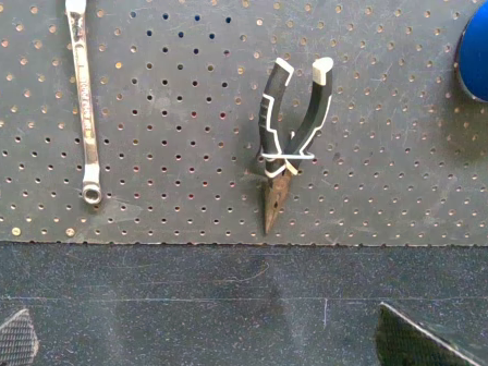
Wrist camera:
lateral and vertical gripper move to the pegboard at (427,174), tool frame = Right: 8.3in, then down: 2.4in
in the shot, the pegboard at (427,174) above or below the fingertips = Above
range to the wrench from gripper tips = 10.1in
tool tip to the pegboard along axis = 10.4in
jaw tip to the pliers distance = 8.9in
